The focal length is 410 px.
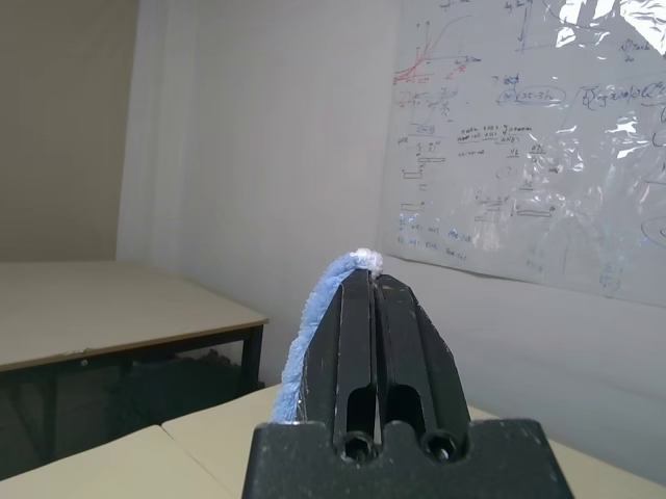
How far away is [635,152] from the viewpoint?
89.5 cm

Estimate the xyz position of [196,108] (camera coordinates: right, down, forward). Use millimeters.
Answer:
(-615, -661, 1926)

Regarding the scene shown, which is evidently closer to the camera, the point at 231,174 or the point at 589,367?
the point at 589,367

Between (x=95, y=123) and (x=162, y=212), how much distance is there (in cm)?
50.8

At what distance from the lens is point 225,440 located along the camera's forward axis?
0.734m

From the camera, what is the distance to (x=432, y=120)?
118.6 centimetres

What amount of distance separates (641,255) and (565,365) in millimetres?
308

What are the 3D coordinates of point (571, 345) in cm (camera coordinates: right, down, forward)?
(58.8, 23.2, 98.5)

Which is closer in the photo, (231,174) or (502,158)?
(502,158)

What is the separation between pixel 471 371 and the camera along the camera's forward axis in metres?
1.147

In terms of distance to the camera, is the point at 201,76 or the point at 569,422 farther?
the point at 201,76

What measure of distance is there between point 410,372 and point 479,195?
1115 mm

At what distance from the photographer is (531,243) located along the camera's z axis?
103.4 cm

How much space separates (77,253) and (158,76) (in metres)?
0.941

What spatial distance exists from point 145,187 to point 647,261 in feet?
6.617

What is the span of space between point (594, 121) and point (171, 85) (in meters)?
1.830

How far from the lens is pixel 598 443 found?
95.8 centimetres

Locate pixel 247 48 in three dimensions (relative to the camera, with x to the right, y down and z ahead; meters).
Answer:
(-0.329, -0.826, 1.683)

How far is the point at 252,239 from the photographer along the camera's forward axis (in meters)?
1.707

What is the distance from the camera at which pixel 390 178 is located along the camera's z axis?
1.280 metres

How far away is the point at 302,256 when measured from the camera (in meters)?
1.535
